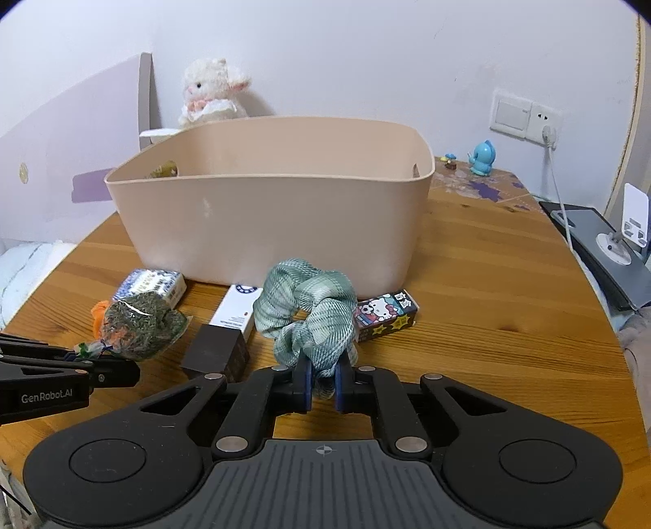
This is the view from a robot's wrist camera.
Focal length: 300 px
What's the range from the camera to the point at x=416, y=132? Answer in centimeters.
about 28.0 cm
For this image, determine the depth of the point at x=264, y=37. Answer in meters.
about 0.462 m
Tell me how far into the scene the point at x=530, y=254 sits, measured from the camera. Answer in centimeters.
about 32.1 cm
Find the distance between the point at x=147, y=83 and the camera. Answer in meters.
about 0.524 m
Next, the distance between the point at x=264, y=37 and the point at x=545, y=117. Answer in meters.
about 0.614 m
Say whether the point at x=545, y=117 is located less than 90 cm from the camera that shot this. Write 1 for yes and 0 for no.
1
